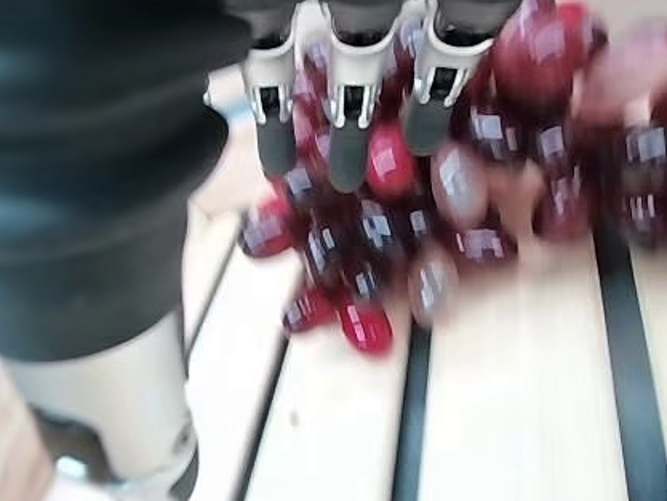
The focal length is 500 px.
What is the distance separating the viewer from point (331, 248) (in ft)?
0.705

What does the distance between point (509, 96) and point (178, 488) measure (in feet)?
0.545

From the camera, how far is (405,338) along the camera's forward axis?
0.742 ft

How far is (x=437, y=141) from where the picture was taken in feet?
0.557

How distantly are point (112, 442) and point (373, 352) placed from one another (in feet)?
0.526

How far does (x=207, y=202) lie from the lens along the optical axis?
0.355 m

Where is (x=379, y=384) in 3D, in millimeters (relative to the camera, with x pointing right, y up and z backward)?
(20, -58, -217)

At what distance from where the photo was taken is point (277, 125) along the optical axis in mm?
158

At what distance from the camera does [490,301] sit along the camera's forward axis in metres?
0.221

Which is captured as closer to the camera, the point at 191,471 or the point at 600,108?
the point at 191,471

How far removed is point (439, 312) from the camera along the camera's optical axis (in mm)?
219

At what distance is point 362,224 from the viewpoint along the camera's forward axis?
21.1cm

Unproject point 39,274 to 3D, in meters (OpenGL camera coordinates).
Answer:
(-0.032, -0.003, -0.052)

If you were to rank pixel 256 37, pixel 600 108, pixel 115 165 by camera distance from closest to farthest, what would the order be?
pixel 115 165, pixel 256 37, pixel 600 108

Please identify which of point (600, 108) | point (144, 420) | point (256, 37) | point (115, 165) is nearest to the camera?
point (115, 165)

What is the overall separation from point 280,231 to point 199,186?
0.157 m

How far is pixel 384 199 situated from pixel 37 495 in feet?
0.820

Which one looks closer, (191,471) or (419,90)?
(191,471)

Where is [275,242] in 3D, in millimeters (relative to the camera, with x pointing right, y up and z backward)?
(-25, 3, -220)

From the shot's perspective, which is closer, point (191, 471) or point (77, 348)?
point (77, 348)

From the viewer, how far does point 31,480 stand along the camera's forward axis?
0.263 meters

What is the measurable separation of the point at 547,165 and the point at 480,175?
2.2cm

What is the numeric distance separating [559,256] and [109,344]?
199 mm
